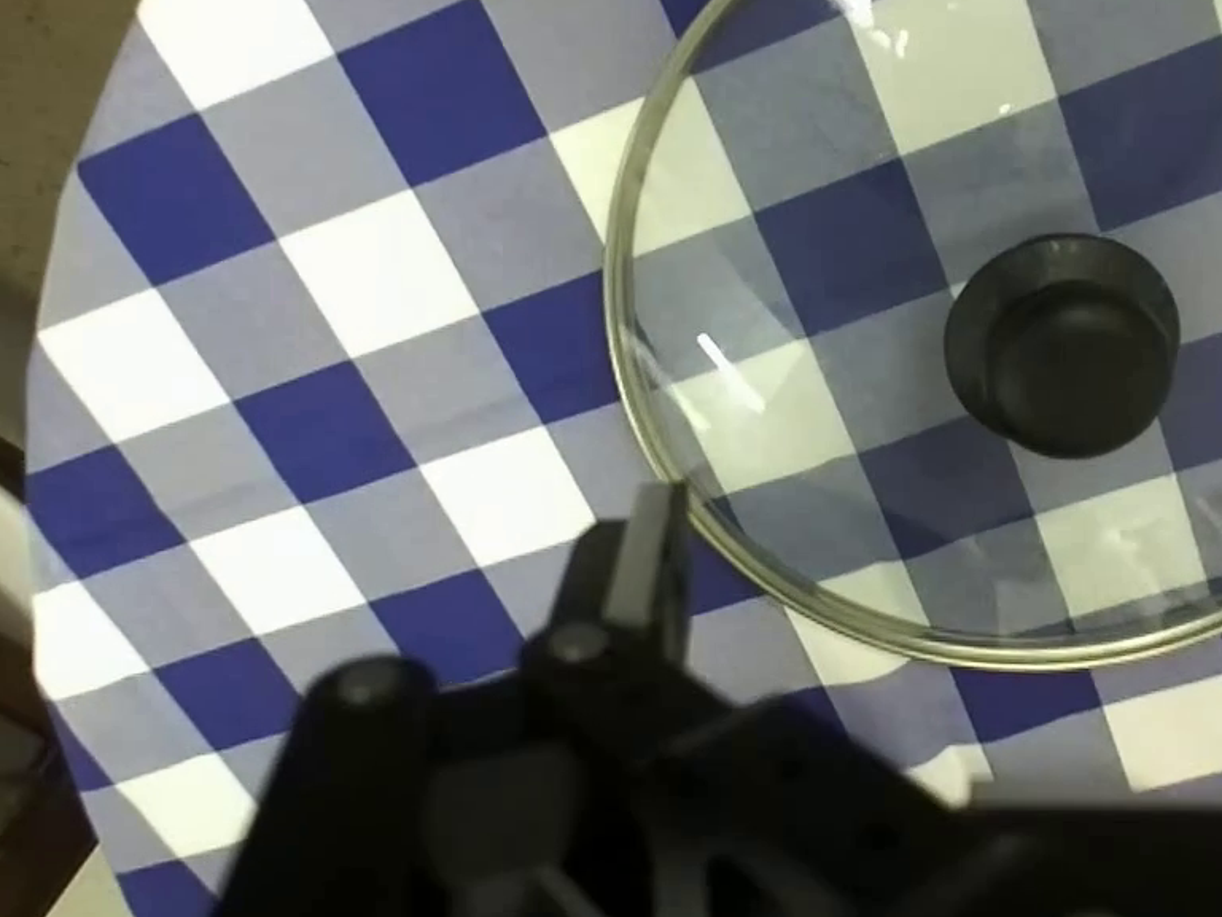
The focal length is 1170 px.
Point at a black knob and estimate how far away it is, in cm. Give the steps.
Pixel: (1078, 360)
Edge pixels: (962, 291), (1169, 394)
Apparent span = √((1169 - 962)² + (394 - 291)²) = 231 px
True span ≈ 5.5 cm
Distance = focal length · true span / apparent span = 1170 · 5.5 / 231 = 27.9 cm
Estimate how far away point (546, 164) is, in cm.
32.3
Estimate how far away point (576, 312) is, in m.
0.342
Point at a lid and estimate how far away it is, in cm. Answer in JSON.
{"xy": [1068, 198], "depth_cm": 31.4}
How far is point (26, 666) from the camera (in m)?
0.800
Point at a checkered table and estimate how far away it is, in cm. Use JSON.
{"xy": [291, 516], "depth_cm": 37.9}
